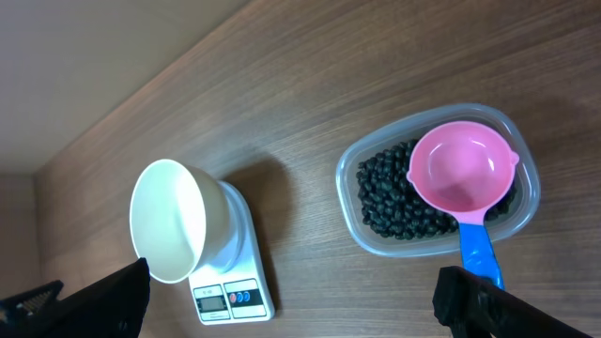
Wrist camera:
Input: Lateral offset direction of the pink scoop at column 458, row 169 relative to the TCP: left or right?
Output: Right, judging by the image.
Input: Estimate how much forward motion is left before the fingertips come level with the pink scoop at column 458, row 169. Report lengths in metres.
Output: Approximately 0.170 metres.
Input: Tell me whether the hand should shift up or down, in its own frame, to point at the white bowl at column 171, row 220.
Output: In the gripper frame, the vertical direction toward the white bowl at column 171, row 220 is down.
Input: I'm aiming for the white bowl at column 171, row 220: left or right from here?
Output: Left, no doubt.
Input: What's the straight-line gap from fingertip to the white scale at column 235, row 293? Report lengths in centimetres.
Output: About 39.5 centimetres straight-line.
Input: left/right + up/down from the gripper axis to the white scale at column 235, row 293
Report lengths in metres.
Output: It's 0.094 metres to the left and 0.283 metres down in the gripper's frame.
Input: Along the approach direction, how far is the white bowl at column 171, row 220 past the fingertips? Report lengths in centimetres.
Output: Something like 32.5 centimetres.
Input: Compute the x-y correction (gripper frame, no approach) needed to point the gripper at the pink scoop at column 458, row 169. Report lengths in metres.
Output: The alignment correction needed for the pink scoop at column 458, row 169 in the end effector's frame is 0.140 metres to the right and 0.040 metres down.
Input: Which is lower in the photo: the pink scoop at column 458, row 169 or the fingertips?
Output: In the photo, the fingertips appear lower than the pink scoop at column 458, row 169.
